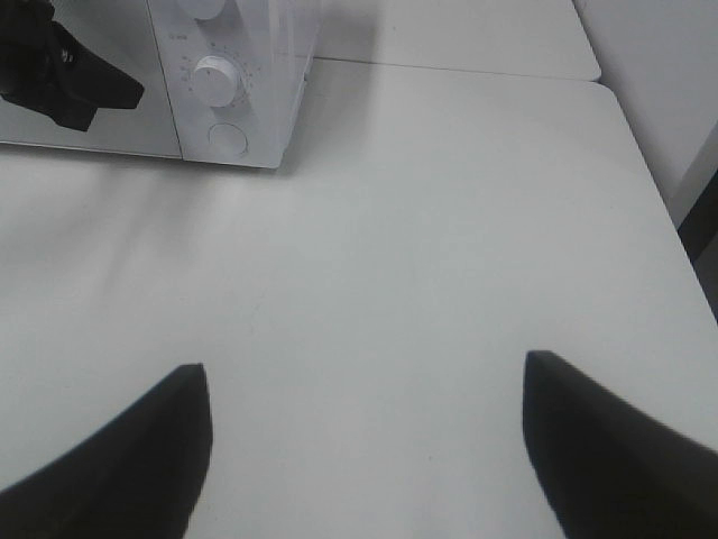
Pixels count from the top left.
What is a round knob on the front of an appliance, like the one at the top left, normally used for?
Turning to adjust a setting
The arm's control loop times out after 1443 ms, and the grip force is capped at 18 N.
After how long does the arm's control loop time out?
1443 ms
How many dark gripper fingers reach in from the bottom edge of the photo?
There are two dark gripper fingers.
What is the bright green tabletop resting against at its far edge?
The tabletop is white, not green.
What's the camera's distance to the microwave at (254, 80)? Use centimetres. A rough figure will do. Digits only.
46
What is the true 3D distance from the spot at pixel (610, 426) to the microwave at (254, 80)? Use centimetres. A rough figure will do. Digits only.
43
